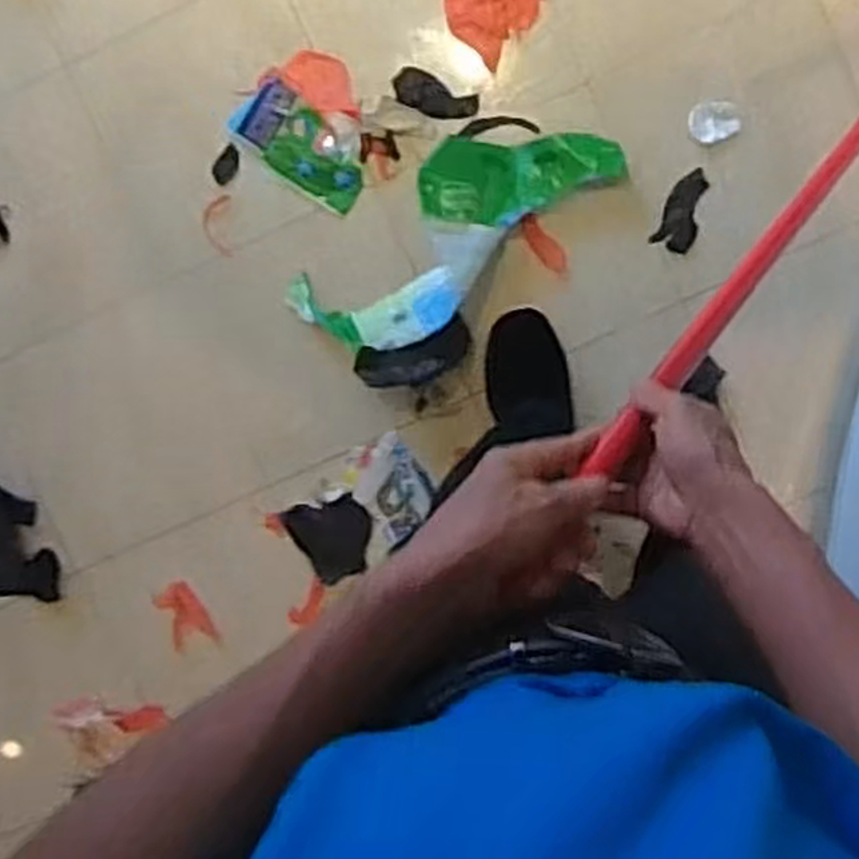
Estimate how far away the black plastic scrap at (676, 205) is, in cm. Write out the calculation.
Edge pixels: (703, 169), (667, 251)
True size ~ 11.7 cm
Size in pixels = sqrt((703 - 667)**2 + (251 - 169)**2) = 90 px
Focal length ~ 1000 px
Distance from the camera = focal length * true size / size in pixels = 1000 * 11.7 / 90 = 130.0 cm
